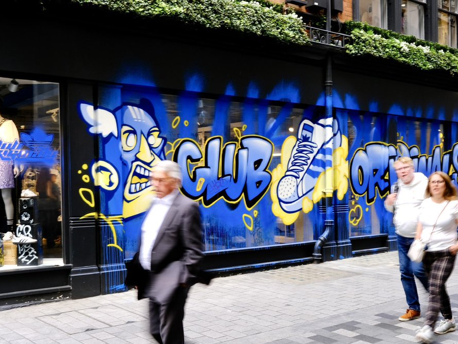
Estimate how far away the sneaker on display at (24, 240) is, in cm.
746.9
